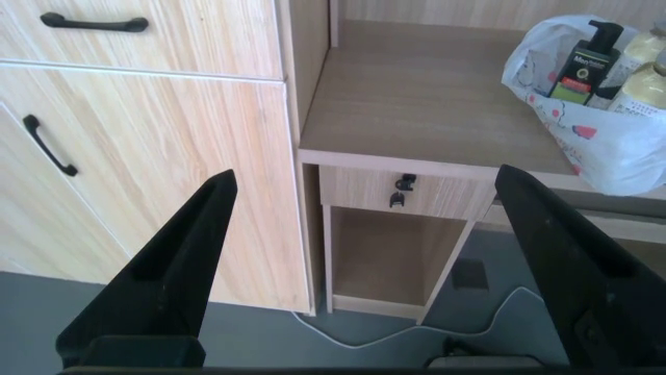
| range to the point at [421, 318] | 101 cm. |
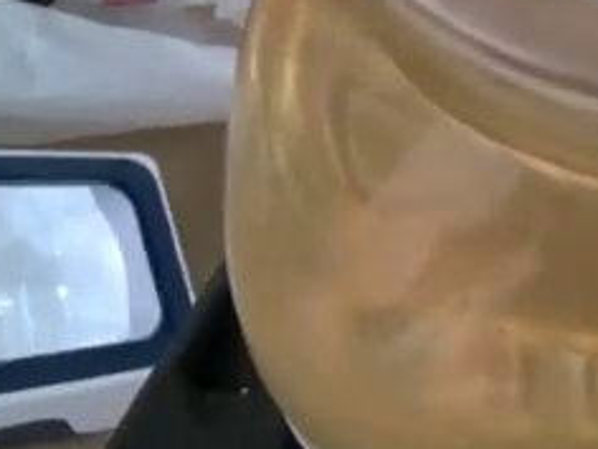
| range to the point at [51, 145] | 39 cm. |
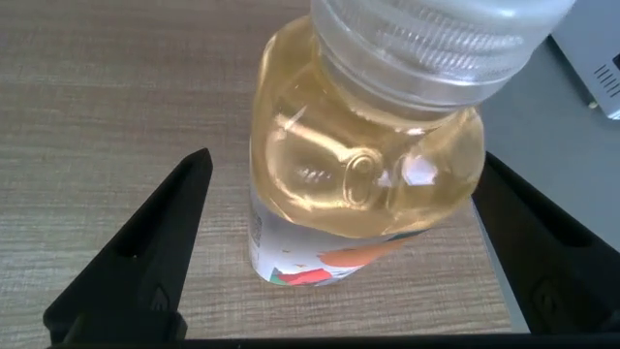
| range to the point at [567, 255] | 7 cm. |
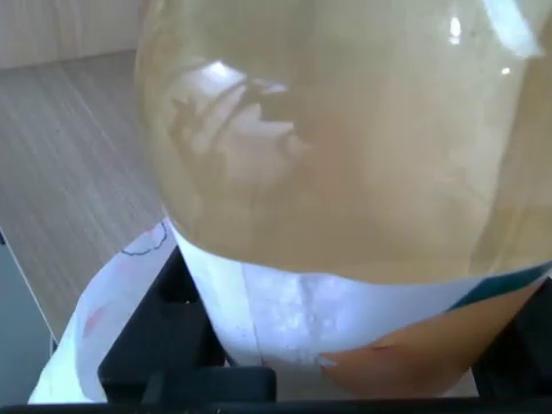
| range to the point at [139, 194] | 43 cm. |
